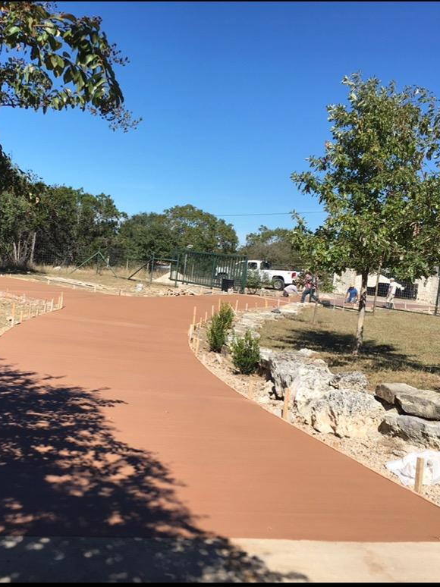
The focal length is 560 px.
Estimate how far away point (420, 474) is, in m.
5.37
